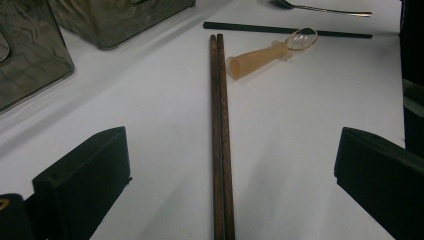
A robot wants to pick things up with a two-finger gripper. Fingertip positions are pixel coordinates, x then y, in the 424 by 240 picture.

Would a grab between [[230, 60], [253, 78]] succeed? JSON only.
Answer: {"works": true}

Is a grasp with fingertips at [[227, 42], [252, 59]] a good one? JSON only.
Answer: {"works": false, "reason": "finger_hits_object"}

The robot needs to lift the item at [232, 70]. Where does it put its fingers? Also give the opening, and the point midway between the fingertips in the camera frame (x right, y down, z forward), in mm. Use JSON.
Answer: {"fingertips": [[240, 46], [278, 85]], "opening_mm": 65, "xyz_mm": [47, -55, 214]}

